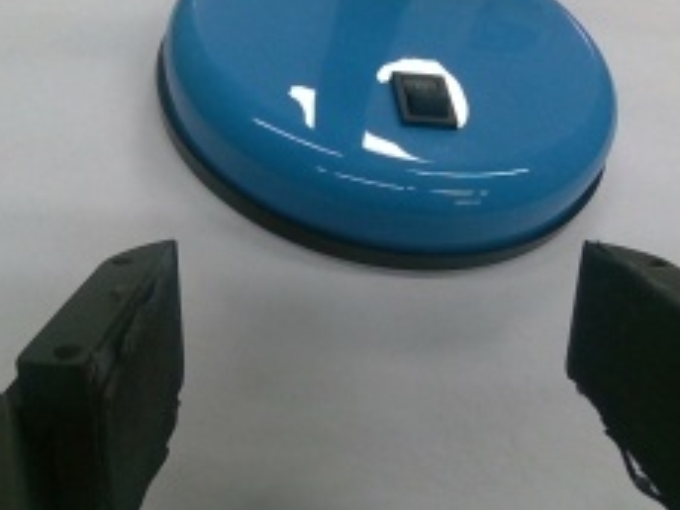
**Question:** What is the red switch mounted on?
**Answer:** The switch is black, not red; it's on a glossy blue rounded base.

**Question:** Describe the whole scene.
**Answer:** A shiny blue rounded object with a dark rim and a small black switch rests on a pale surface, partly cut off by the top of the photo. Two dark gripper fingers reach in from the lower left and lower right, with an empty gap between them.

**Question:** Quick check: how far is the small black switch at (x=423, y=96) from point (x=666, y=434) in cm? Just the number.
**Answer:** 11.4

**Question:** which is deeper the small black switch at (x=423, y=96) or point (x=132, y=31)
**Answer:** point (x=132, y=31)

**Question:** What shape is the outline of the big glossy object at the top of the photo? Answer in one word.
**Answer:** Round

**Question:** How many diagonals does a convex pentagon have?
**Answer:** A convex pentagon has five diagonals.

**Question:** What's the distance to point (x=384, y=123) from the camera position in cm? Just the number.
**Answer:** 16.7

